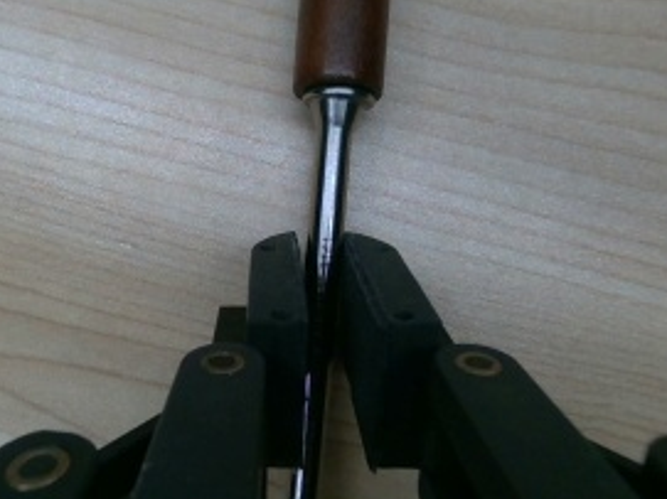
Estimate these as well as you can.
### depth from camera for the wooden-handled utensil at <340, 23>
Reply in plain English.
Close to 8.4 cm.

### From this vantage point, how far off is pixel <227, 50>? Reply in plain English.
11.2 cm from the camera.

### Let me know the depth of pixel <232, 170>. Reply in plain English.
It's 11.1 cm away.

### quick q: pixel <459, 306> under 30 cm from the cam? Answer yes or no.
Yes.

